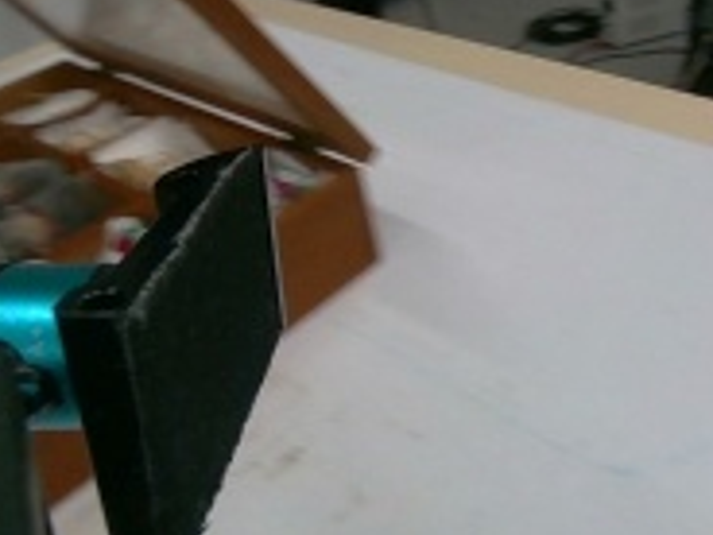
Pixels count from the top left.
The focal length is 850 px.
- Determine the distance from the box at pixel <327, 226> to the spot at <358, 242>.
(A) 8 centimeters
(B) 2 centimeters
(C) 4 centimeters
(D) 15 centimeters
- B
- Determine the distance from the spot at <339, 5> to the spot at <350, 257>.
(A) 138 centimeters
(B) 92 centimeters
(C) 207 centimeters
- A
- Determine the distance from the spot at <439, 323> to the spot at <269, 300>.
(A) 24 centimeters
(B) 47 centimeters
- A
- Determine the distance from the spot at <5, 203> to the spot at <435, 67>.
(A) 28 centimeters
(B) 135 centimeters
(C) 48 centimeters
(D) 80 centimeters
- A
